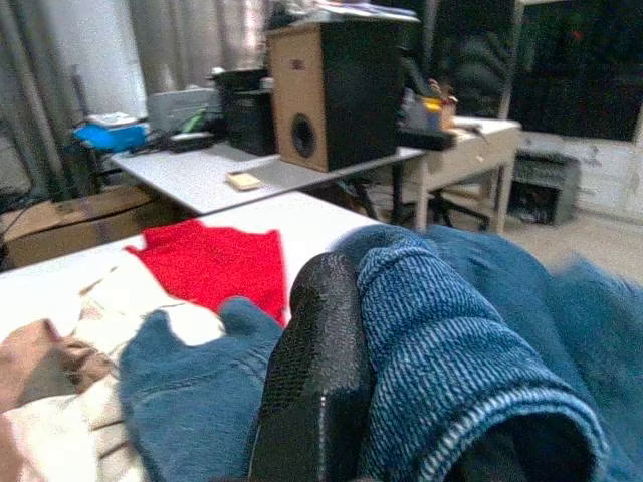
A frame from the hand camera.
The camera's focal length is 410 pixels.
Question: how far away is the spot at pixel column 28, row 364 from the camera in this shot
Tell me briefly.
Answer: The depth of the spot at pixel column 28, row 364 is 8.6 inches.

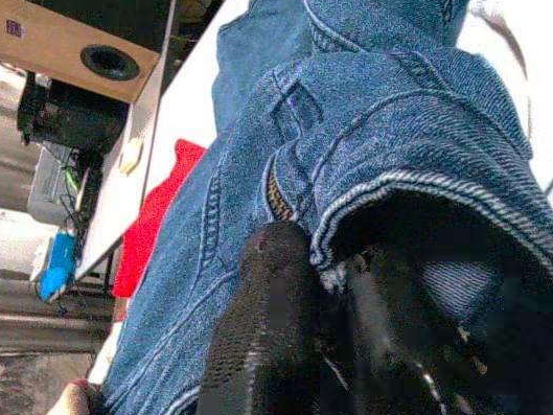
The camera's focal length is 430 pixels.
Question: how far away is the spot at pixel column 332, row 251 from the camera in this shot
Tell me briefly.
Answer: The depth of the spot at pixel column 332, row 251 is 3.0 inches.

